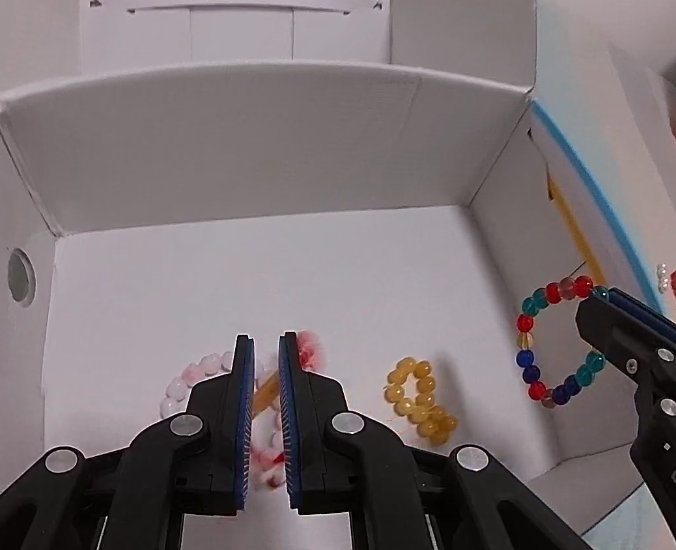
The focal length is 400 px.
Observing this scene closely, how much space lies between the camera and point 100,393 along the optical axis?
0.188 meters

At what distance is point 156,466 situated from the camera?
0.059 m

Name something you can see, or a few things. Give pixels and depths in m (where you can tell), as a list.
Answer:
- yellow bead bracelet [421, 398]
- open white cardboard box [253, 137]: 0.210 m

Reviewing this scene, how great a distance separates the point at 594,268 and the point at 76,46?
45.9 cm

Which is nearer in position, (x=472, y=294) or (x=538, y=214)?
(x=538, y=214)

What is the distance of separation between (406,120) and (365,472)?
8.27 inches

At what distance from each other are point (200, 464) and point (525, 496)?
2.40 inches

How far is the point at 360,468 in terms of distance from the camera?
0.223 ft

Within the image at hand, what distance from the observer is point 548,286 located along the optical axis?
192 mm

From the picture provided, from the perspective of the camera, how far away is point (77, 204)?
0.679 feet

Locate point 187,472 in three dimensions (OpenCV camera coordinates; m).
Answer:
(-0.026, 0.037, 0.064)

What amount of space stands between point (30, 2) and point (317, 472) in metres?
0.308

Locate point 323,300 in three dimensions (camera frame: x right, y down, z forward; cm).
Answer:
(-0.9, 1.6, 24.9)

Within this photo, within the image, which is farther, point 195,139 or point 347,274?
point 347,274

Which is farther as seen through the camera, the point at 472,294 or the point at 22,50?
the point at 472,294

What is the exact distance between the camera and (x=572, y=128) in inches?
19.41

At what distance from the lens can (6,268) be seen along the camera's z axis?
15.3 cm

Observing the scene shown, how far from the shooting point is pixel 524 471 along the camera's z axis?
0.716ft
